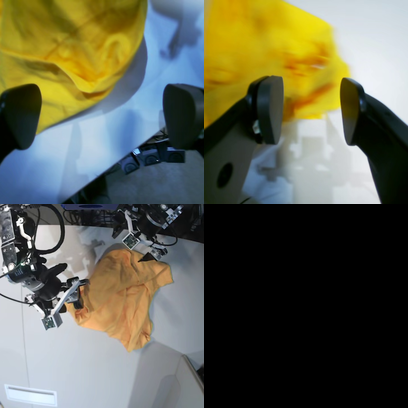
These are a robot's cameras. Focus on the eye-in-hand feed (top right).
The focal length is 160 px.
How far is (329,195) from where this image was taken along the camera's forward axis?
242mm

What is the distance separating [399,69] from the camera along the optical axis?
227 mm

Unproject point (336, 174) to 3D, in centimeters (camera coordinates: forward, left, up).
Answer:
(24.1, -4.8, -11.3)

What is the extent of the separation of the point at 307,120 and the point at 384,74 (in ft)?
0.45

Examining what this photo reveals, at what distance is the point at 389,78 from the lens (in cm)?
22.9

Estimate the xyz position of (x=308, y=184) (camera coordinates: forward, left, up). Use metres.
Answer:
(0.251, -0.005, -0.134)

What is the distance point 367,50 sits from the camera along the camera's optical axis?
23.8 cm

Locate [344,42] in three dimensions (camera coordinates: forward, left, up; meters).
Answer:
(0.245, -0.061, 0.095)

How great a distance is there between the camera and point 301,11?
24.8 cm

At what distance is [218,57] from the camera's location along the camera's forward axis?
0.936 ft

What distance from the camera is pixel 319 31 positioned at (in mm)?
245

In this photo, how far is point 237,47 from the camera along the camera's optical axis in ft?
0.91

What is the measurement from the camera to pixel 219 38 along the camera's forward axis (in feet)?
0.95

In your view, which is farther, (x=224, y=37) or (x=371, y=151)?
(x=224, y=37)

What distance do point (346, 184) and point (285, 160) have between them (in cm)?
10.4

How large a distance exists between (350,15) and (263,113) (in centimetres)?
23.4

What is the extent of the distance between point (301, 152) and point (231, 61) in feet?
0.65

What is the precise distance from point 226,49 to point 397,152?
1.012 feet

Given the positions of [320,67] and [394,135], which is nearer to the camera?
[394,135]

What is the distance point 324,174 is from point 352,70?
16.9cm

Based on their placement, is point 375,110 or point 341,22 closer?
point 375,110
